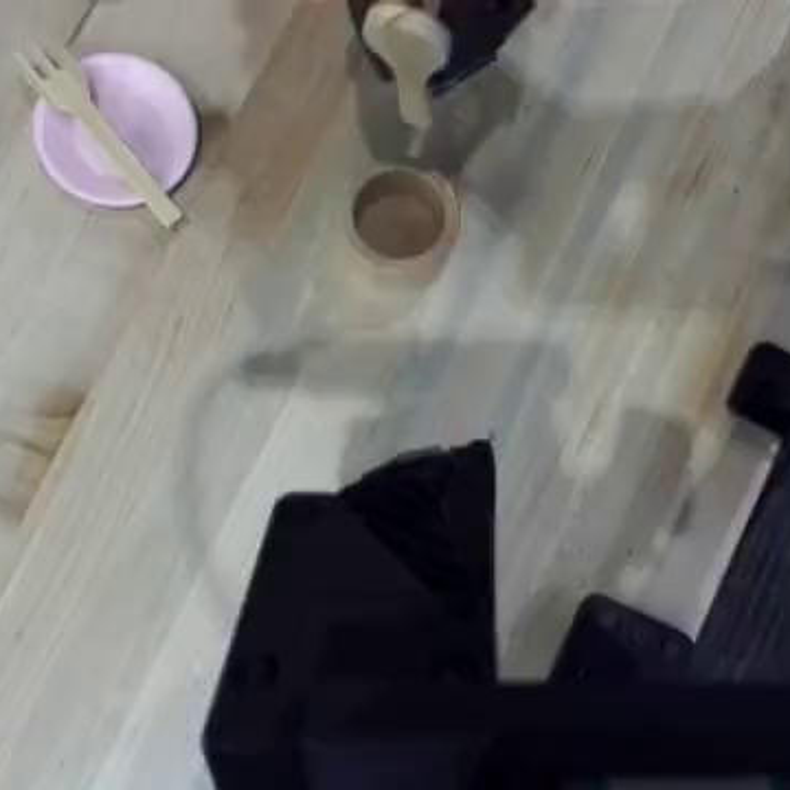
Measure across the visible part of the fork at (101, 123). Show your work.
Physical span: about 10.0 cm
Endpoints: (29, 47), (163, 189)
Span in pixels = sqrt((163 - 29)^2 + (189 - 47)^2) = 195 px
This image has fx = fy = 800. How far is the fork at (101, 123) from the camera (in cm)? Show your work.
Depth = focal length * physical span / span in pixels = 800 * 10.0 / 195 = 41.0 cm
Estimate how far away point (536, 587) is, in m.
0.447
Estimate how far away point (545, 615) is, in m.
0.447
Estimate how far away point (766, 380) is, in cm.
46.2
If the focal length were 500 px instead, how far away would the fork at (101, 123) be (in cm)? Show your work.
Depth = focal length * physical span / span in pixels = 500 * 10.0 / 195 = 25.6 cm
